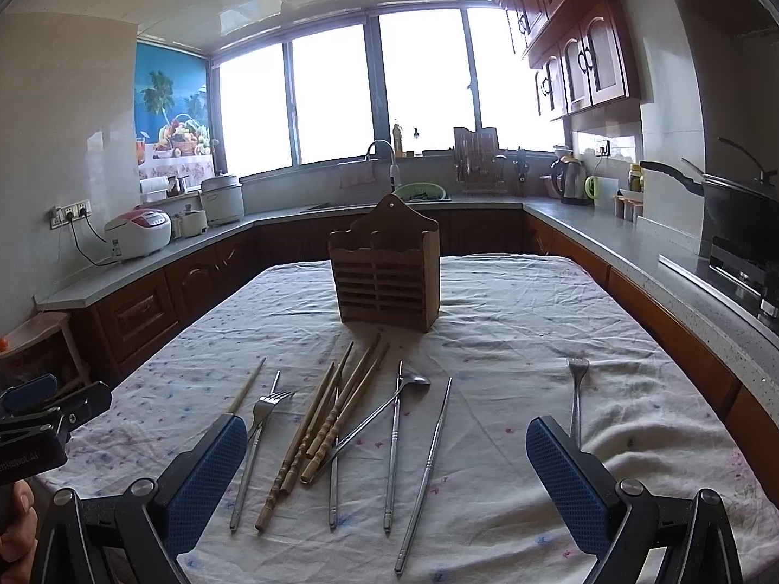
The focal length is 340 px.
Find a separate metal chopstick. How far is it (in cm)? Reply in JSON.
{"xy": [437, 435], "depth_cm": 28.4}
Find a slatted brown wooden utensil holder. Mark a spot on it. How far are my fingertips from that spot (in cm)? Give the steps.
Where the fingertips would meet: at (388, 411), depth ≈ 12.9 cm
Slatted brown wooden utensil holder: at (385, 259), depth ≈ 44.8 cm
Ahead = object depth - fingertip depth = 44.8 - 12.9 = 31.9 cm
Right of the fingertips ≈ -0.1 cm
Down from the fingertips ≈ -11.8 cm
Distance = √(ahead² + right² + down²) = √(31.9² + (-0.1)² + (-11.8)²) = 34.0 cm
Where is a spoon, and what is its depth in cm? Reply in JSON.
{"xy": [410, 378], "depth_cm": 35.6}
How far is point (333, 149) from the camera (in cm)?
219.5
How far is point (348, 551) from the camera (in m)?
0.184
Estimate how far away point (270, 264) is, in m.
1.810
